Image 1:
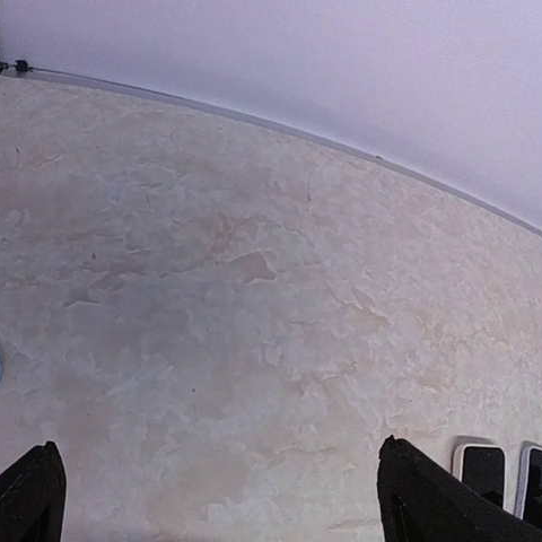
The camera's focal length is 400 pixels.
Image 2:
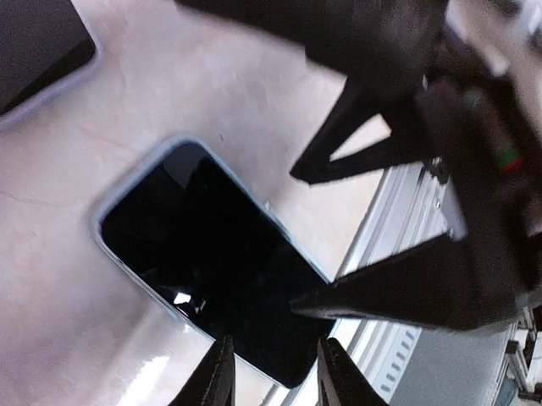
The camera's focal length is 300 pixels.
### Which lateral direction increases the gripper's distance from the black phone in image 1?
left

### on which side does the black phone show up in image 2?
left

